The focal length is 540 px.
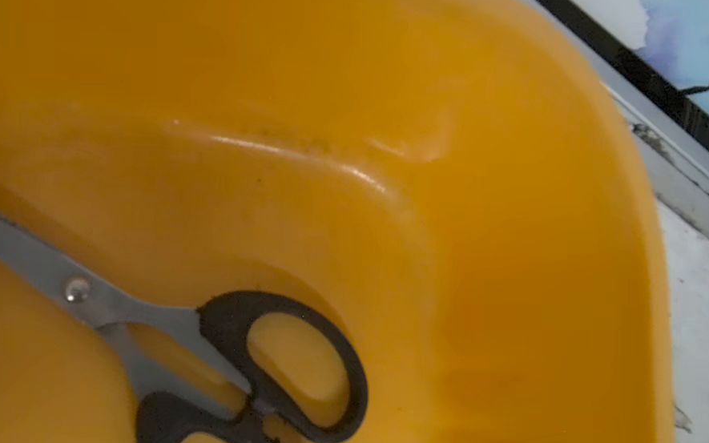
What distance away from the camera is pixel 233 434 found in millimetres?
129

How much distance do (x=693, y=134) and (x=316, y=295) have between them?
0.218m

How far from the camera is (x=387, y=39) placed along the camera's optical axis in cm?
11.6

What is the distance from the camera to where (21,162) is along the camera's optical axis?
121mm

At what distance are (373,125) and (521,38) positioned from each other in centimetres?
4.3

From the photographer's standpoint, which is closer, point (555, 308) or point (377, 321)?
point (555, 308)

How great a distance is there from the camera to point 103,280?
12.0cm

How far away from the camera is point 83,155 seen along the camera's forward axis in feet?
0.420

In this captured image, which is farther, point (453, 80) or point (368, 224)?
point (368, 224)

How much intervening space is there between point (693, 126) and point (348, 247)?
0.205 metres

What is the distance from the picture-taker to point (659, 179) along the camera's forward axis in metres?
0.252

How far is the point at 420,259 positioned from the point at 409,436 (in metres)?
0.050

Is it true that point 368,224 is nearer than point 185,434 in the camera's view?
No

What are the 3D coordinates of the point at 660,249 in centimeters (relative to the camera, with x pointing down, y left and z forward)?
(0.6, -6.1, 11.7)

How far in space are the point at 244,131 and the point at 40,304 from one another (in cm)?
6.6

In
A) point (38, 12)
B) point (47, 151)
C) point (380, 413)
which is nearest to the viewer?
point (38, 12)

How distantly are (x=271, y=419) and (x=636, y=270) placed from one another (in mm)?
91

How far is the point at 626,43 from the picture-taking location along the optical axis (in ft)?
0.841

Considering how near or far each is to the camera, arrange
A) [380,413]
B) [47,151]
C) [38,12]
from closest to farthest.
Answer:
[38,12] < [47,151] < [380,413]

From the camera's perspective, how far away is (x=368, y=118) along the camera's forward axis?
0.469 ft

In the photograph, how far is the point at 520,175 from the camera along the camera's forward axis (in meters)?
0.133

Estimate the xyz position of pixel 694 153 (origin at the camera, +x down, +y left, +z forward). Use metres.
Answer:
(-0.027, -0.153, 0.272)

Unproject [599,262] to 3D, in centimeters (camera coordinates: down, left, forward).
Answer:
(0.9, -5.2, 12.3)
